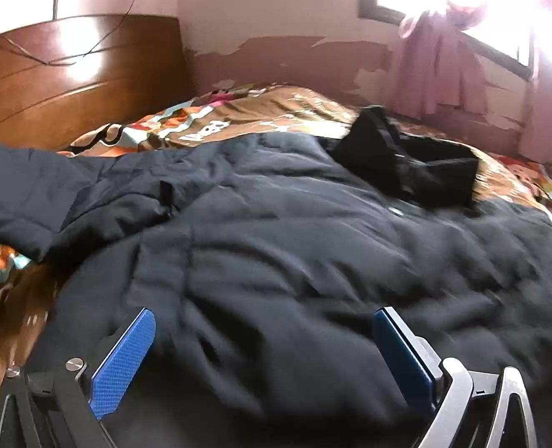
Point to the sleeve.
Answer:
[9,199]

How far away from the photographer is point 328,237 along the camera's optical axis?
20.2 centimetres

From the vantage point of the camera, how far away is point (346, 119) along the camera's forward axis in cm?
68.2

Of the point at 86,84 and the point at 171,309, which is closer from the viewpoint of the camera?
the point at 171,309

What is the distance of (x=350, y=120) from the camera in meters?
0.68

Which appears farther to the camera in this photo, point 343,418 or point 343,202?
point 343,202

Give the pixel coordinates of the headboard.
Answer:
(51, 79)

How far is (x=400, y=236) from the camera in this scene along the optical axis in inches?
8.82

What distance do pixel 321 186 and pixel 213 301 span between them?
0.16 meters

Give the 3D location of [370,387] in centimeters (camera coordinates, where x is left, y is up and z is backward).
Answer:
(-5.3, -8.8, -11.2)

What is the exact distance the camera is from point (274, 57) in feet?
3.30

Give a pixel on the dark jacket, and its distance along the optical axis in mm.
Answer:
[302, 254], 185 mm

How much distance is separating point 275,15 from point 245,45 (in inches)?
8.31

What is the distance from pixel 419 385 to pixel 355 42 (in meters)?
1.19

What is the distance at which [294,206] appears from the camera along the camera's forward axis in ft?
0.74

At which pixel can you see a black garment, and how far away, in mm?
(406, 162), 316 mm

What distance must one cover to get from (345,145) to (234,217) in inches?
8.31

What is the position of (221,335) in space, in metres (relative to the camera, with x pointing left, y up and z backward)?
(0.030, -0.063, -0.133)

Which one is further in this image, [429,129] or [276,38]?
[276,38]

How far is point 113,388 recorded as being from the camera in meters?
0.06

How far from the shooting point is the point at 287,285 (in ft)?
0.53
